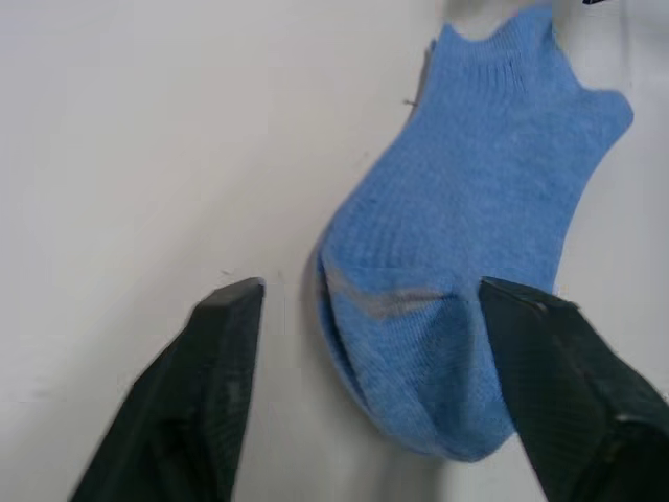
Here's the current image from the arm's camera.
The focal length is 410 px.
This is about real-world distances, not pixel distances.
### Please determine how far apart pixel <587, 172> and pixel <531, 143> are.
2.8 cm

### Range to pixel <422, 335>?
10.0 cm

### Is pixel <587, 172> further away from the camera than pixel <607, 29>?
no

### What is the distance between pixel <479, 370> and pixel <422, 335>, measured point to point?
1.5 cm

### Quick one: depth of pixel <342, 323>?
10.5 cm

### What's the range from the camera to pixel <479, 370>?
9.8 cm

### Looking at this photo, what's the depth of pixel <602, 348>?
6.4 cm

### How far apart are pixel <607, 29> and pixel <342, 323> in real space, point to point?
35.3 cm

